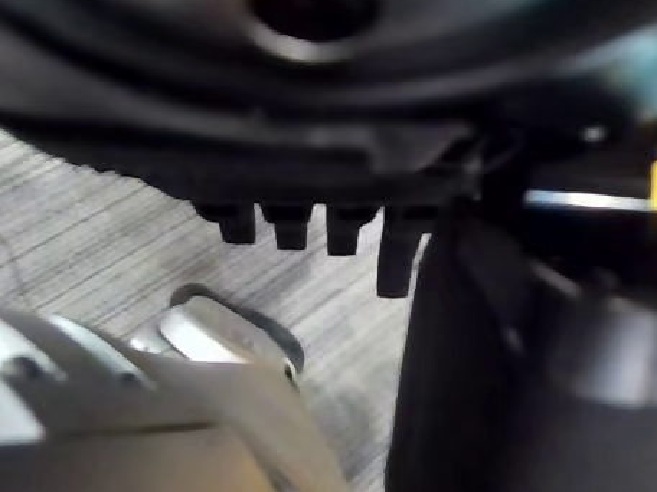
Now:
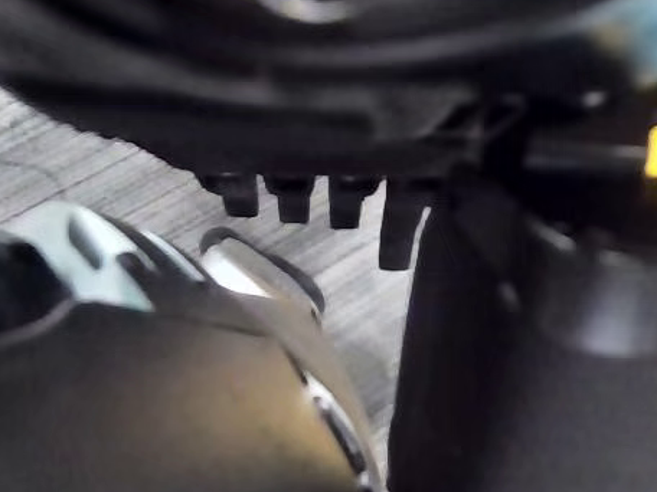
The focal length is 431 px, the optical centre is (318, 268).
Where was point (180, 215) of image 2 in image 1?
[147, 274]
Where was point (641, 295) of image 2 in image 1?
moved
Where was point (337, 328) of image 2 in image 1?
[319, 380]
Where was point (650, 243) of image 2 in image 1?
on the gripper
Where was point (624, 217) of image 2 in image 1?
on the gripper
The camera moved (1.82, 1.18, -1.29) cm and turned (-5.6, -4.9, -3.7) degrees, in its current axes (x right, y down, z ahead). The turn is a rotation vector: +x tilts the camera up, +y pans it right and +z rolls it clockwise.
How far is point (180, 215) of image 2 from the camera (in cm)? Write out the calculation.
Same point in image 1: (147, 274)
Lens distortion: small
With the camera's turn undone = (147, 274) rotated by (5.6, 4.9, 3.7) degrees = (189, 223)
Disparity in x = 189 − 180 = 9 px, too small to triangulate
Estimated depth ≈ 64.3 cm
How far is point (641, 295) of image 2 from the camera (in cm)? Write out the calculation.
Same point in image 1: it moved, so can't triangulate
Estimated depth ≈ 3.8 cm
